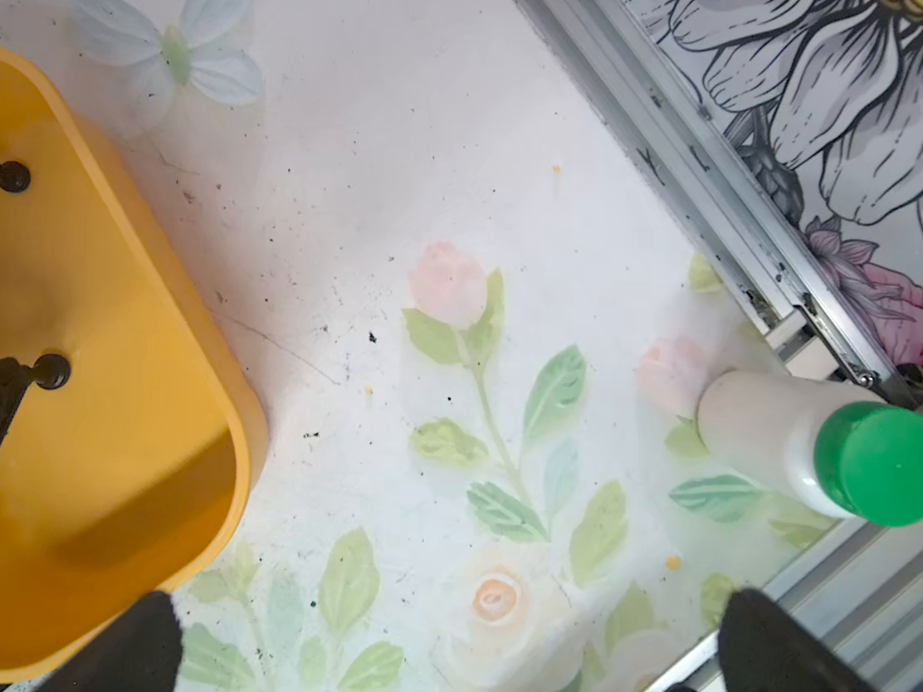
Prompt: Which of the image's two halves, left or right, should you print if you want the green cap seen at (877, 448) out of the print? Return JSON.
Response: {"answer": "left"}

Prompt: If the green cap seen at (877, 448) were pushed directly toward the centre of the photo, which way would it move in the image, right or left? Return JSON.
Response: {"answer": "left"}

